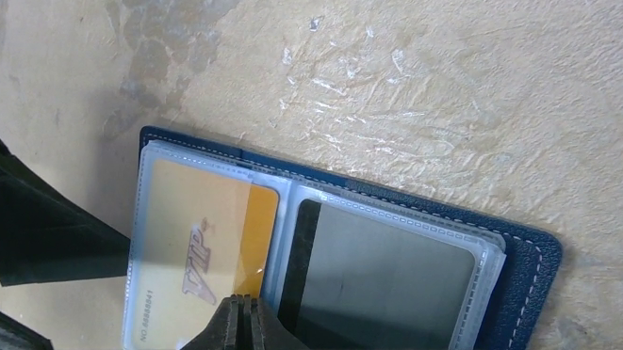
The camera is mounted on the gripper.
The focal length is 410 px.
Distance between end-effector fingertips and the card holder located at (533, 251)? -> Approximately 0.088 m
